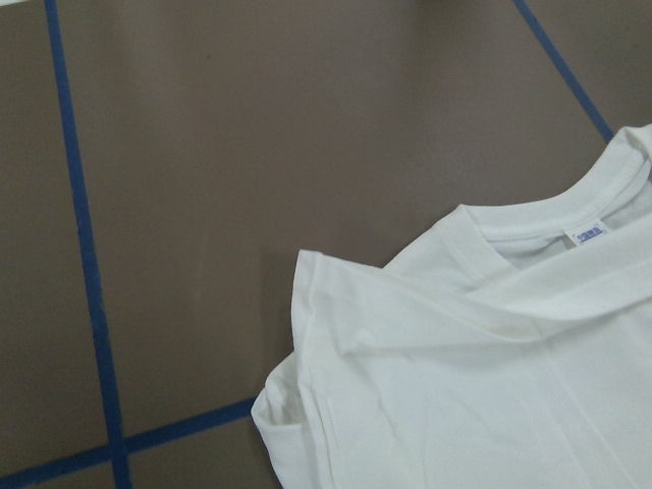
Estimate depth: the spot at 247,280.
32.2 centimetres from the camera.

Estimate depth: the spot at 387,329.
30.6 centimetres from the camera.

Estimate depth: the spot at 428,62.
39.2 centimetres from the camera.

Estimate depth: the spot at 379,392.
29.2 centimetres from the camera.

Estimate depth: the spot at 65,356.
30.3 centimetres from the camera.

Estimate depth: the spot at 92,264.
32.6 centimetres from the camera.

